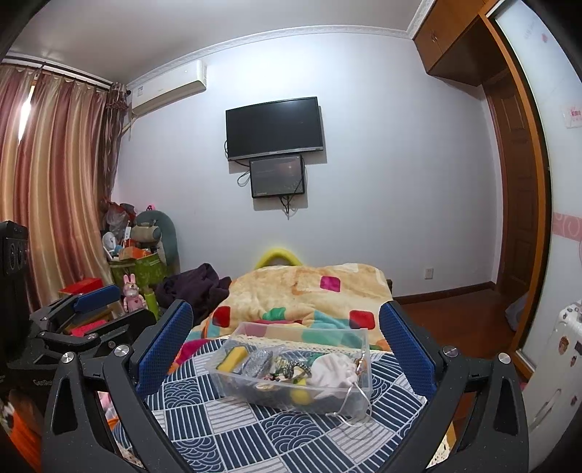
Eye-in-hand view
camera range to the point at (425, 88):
1.31 metres.
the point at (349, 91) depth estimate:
1.43 metres.
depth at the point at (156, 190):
1.80 metres.
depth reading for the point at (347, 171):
1.57 metres.
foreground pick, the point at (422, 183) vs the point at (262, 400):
The point at (262, 400).
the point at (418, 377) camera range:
0.07 metres.
